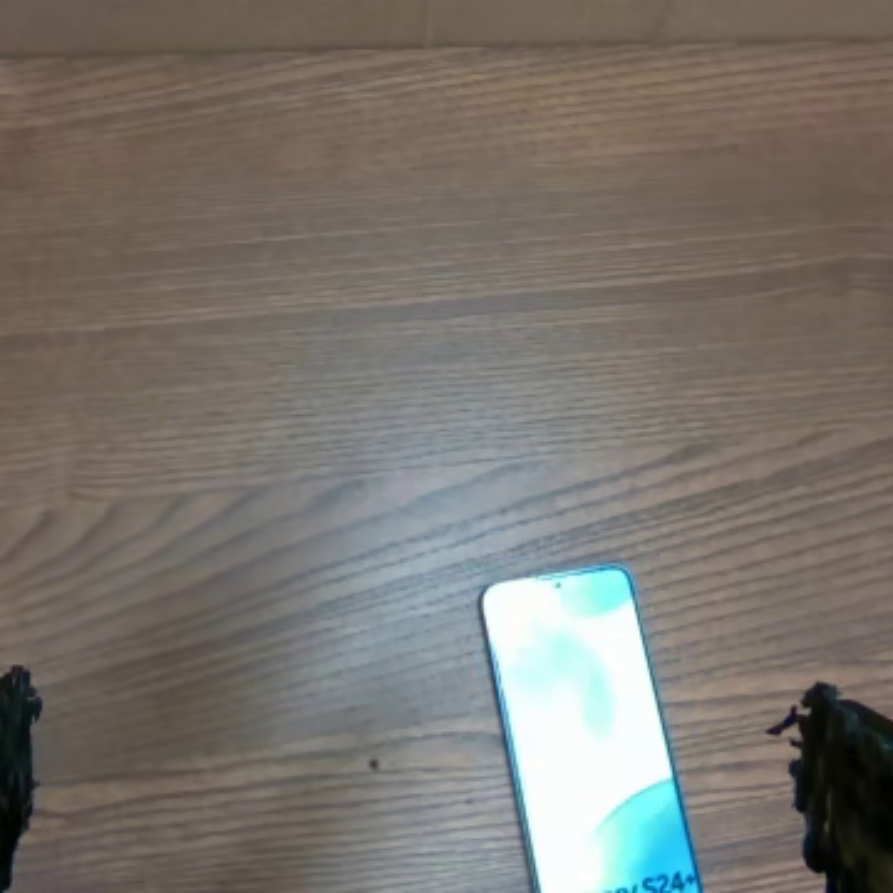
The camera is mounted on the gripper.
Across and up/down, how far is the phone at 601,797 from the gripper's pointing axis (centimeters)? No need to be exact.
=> 8 cm right and 23 cm down
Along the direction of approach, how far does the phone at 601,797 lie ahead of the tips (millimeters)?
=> 189 mm
